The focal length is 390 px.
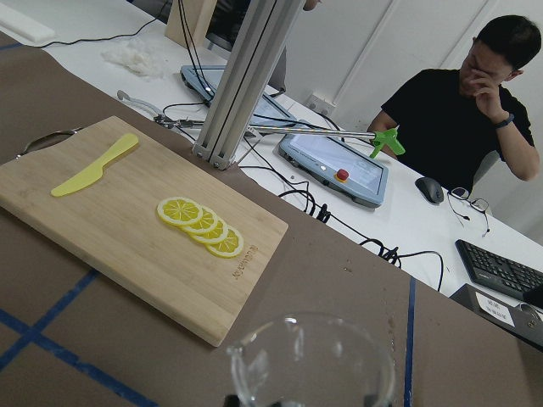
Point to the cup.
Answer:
(309, 366)

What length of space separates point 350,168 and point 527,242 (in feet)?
2.230

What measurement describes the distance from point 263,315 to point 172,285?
0.392ft

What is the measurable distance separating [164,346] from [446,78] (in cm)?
147.1

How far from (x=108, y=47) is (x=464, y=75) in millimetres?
1127

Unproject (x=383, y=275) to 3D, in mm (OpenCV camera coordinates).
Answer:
(184, 121, 650)

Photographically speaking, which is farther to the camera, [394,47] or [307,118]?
[394,47]

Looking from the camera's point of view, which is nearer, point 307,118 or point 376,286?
point 376,286

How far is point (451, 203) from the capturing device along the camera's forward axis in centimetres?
123.8

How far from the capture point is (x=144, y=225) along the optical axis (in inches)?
19.16

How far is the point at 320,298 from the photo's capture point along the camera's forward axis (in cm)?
54.9

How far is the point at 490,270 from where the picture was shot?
99.3 centimetres

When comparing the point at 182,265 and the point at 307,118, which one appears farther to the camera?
the point at 307,118

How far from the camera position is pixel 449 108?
1.468 meters

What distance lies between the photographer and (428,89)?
151.3 cm

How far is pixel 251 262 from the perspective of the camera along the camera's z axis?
51.8 centimetres

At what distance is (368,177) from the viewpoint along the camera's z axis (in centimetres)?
105.4

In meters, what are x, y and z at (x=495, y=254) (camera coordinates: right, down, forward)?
(0.607, 0.143, 1.065)
